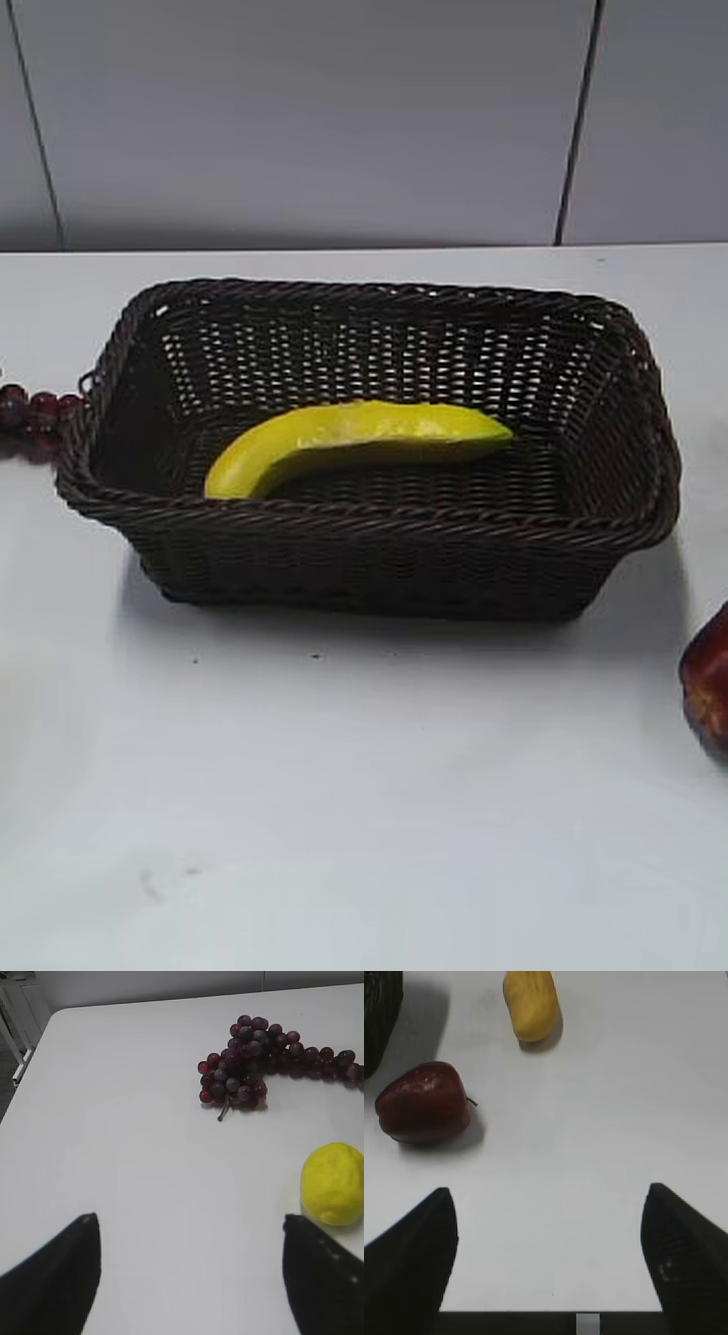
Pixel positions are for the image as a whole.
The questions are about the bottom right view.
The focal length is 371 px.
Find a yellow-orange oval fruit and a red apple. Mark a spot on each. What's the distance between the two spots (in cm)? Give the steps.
Yellow-orange oval fruit: at (530, 1004), depth ≈ 39.0 cm
Red apple: at (424, 1102), depth ≈ 30.8 cm
Offset across the image ≈ 13.8 cm
Depth offset = 39.0 - 30.8 = 8.2 cm
Straight-line distance = √(offset across the image² + depth offset²) = √(13.8² + 8.2²) = 16.1 cm
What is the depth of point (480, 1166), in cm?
34.4
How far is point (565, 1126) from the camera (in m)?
0.371
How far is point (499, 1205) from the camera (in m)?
0.327
